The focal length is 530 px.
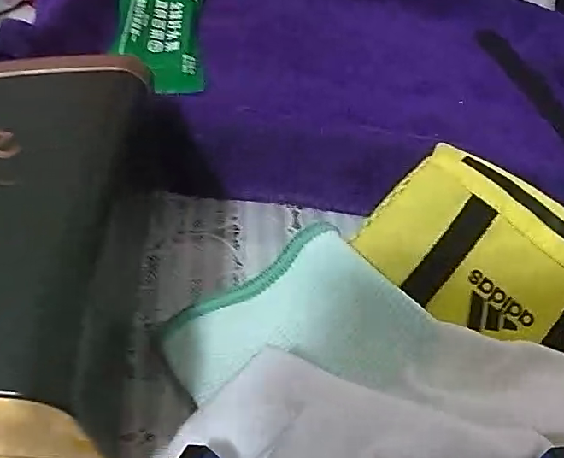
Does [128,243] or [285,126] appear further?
[285,126]

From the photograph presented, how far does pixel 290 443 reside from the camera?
114 mm

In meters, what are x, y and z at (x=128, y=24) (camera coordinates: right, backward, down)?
(-0.090, -0.274, -0.117)

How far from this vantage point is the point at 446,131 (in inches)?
9.94

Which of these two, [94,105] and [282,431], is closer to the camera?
[282,431]

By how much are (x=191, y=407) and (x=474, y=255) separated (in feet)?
0.328

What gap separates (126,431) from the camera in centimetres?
14.7

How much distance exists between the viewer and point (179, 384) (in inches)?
6.25

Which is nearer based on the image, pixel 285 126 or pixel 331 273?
pixel 331 273

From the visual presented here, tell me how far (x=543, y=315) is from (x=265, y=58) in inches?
7.83

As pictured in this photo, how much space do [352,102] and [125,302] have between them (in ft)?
0.513

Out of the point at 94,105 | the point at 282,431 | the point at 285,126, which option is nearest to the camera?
the point at 282,431

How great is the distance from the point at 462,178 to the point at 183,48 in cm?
17.9

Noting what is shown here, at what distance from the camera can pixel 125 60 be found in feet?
0.544

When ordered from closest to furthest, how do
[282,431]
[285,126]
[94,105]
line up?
[282,431]
[94,105]
[285,126]

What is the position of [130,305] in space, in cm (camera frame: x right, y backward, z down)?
(-4.9, -16.2, 2.3)

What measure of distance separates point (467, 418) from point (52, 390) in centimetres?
9.5

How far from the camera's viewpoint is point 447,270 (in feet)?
0.517

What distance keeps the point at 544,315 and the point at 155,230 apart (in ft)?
0.465

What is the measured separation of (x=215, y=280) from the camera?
18.5cm

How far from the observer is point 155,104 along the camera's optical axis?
6.95 inches

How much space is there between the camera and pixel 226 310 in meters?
0.159

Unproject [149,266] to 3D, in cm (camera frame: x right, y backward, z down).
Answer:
(-4.8, -18.7, 1.2)
